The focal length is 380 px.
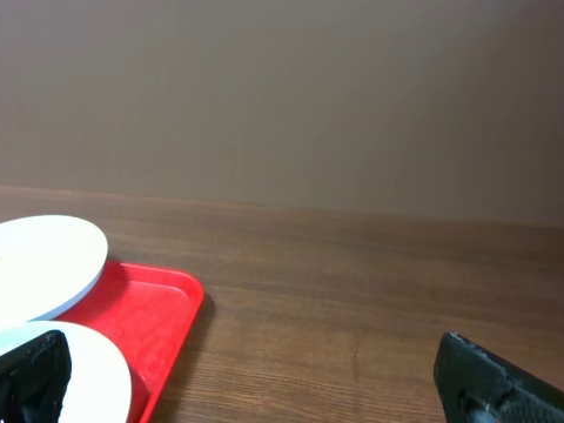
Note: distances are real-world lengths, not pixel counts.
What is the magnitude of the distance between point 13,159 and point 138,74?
28.3 cm

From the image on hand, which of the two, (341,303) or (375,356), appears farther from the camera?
(341,303)

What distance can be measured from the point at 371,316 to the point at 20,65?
616 millimetres

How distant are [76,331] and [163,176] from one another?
1.141ft

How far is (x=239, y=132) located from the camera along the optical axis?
578 mm

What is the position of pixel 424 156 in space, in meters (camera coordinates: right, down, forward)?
(0.209, -0.081, 0.577)

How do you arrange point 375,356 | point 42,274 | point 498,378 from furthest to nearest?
point 42,274, point 375,356, point 498,378

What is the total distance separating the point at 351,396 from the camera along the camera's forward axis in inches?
12.05

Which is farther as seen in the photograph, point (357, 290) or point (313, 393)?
point (357, 290)

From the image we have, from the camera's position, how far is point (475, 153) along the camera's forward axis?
1.874 feet

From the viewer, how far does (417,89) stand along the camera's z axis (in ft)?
1.77

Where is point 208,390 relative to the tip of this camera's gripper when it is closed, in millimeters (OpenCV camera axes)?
(-51, 108, 203)

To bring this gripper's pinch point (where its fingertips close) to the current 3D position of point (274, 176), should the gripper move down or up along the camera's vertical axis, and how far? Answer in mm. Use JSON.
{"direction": "up", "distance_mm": 89}

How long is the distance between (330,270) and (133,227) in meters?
0.28

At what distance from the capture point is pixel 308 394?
0.30 meters

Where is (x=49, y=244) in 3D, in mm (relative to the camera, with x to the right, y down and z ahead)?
(-276, 40, 432)

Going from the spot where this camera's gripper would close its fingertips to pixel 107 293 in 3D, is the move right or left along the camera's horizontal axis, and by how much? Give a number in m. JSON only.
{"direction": "left", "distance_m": 0.177}

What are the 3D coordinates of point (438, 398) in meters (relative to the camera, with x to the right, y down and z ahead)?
(0.124, 0.149, 0.312)

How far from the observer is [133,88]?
559mm

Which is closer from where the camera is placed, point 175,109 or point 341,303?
point 341,303

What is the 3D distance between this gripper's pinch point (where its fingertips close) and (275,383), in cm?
24.0

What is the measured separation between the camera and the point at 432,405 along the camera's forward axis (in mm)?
306

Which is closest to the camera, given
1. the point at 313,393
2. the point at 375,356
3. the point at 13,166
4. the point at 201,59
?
the point at 313,393

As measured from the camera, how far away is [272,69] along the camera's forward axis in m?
0.54

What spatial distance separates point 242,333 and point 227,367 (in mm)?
43

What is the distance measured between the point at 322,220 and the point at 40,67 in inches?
19.39

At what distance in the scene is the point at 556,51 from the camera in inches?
20.08
